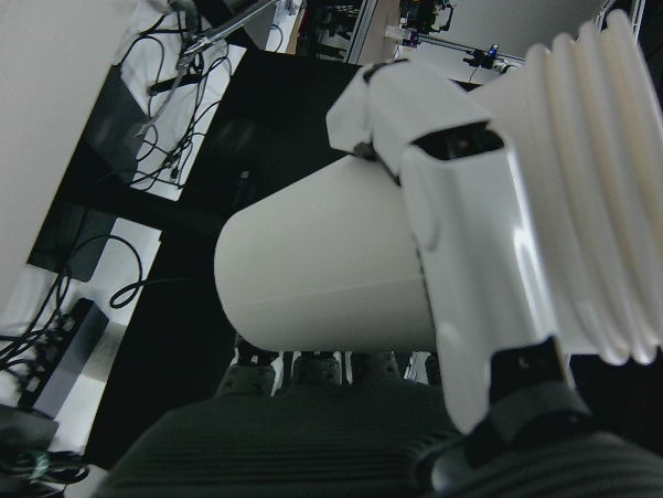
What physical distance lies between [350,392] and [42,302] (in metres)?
0.63

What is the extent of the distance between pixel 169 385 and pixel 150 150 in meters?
0.34

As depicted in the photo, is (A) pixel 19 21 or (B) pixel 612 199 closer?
(B) pixel 612 199

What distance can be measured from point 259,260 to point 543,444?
84 millimetres

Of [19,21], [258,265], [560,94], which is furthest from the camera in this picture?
[19,21]

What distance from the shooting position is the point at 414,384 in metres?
0.12

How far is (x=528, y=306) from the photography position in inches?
2.92

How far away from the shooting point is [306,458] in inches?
3.34

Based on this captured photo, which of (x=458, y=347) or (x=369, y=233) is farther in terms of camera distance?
(x=369, y=233)

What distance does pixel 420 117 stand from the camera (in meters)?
0.09

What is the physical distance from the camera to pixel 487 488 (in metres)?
0.06

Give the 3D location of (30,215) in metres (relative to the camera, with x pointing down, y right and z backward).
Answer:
(-0.033, -0.302, -0.509)

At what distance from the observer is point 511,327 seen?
7.4cm

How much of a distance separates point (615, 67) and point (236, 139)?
659mm

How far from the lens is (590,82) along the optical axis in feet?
0.29

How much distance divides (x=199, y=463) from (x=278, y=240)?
0.06 m

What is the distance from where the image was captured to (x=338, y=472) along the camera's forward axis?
81 millimetres

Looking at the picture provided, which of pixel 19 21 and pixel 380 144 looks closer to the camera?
pixel 380 144

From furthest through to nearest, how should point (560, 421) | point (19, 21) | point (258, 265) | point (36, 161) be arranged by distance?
point (36, 161) → point (19, 21) → point (258, 265) → point (560, 421)

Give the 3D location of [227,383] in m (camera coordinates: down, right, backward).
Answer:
(0.037, -0.028, -0.140)

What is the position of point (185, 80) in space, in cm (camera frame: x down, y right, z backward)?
(-27.1, -23.4, -82.0)

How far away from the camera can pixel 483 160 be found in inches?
3.04

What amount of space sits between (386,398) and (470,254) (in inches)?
1.69
